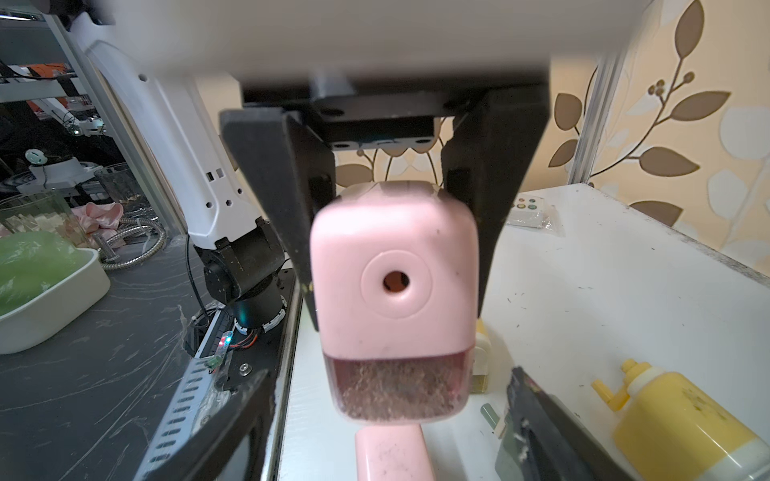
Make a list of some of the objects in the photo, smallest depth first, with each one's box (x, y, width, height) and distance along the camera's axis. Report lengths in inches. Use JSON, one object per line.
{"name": "pink plastic object", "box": [355, 424, 80, 57], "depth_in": 7.7}
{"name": "pink cloth", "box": [72, 202, 53, 45], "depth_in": 24.4}
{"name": "metal shower hose", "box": [102, 218, 66, 53], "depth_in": 25.9}

